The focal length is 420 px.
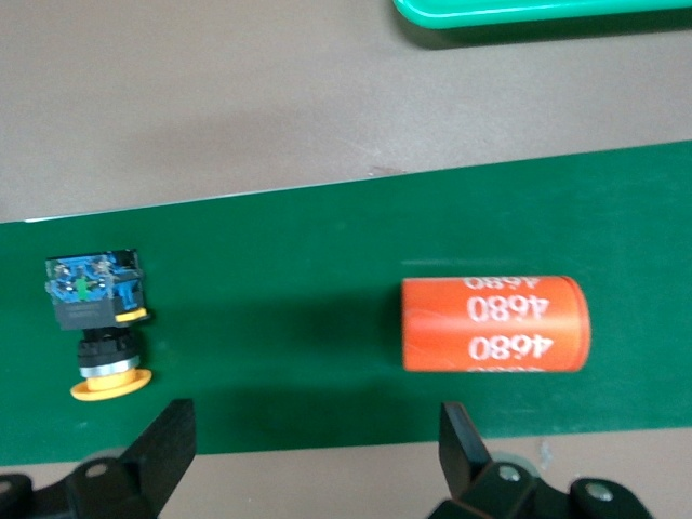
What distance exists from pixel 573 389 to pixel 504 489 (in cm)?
14.7

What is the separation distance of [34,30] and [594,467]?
0.512 meters

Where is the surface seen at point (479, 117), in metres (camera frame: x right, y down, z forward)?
(0.088, -0.097, 0.280)

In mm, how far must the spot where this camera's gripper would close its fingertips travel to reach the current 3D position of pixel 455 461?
57

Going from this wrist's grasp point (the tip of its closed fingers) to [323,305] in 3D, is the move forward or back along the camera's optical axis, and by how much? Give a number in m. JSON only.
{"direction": "forward", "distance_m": 0.065}

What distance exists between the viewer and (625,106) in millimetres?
271

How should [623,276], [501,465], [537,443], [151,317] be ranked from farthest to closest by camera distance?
[537,443] → [151,317] → [623,276] → [501,465]

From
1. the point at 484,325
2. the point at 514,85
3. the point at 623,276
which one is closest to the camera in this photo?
the point at 484,325

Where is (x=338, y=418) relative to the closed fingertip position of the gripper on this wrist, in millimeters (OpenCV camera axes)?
(5, 28, 69)

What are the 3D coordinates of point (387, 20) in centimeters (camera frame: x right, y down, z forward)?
(2.6, -16.2, 27.9)

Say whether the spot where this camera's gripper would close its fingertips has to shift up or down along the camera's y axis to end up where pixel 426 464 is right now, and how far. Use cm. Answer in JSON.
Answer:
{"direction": "down", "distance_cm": 8.9}

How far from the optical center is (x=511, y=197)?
21.5cm

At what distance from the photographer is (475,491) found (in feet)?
0.323

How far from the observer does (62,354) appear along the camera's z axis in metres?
0.245

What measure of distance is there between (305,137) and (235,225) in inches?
3.81

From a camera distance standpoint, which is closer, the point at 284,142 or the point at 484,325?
the point at 484,325

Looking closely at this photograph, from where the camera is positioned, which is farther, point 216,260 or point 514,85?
point 514,85

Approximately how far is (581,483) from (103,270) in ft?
0.762

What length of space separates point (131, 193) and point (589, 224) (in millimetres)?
301

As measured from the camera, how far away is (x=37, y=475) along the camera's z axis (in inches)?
12.89

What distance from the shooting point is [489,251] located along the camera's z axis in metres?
0.219

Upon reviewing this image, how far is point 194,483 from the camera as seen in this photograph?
1.063 feet

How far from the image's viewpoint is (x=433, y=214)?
0.720 ft

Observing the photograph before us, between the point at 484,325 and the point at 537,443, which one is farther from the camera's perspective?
the point at 537,443

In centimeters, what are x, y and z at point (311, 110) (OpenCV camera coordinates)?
(-2.6, -10.4, 29.0)

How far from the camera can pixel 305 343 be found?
0.232m

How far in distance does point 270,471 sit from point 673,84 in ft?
1.269
